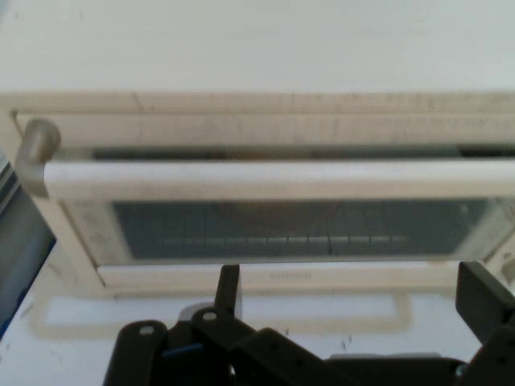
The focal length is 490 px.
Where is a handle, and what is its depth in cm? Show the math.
Pixel: (273, 178)
Edge pixels: (18, 156), (489, 197)
Size in pixels = √((489 - 18)² + (197 - 156)²) = 473 px
Physical size ≈ 29.2 cm
Depth = focal length × physical size / size in pixels = 490 × 29.2 / 473 = 30.2 cm
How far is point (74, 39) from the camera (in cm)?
32.5
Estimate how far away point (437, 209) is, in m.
0.425
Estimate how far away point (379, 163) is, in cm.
30.5
